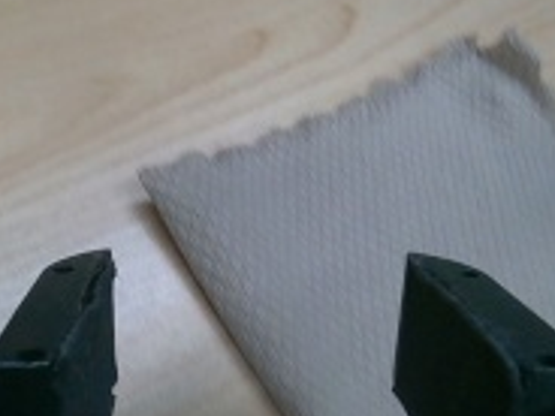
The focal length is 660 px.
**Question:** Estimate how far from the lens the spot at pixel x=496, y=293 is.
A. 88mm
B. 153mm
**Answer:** A. 88mm

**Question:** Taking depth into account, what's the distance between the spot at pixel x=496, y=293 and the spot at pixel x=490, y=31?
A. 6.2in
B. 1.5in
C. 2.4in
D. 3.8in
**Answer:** A. 6.2in

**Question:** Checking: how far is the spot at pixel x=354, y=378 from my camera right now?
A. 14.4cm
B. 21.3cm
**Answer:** A. 14.4cm

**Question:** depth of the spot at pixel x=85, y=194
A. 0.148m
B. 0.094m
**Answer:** A. 0.148m

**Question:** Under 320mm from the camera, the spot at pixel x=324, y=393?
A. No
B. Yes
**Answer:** B. Yes

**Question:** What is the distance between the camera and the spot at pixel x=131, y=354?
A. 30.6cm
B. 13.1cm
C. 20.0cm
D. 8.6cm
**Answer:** B. 13.1cm

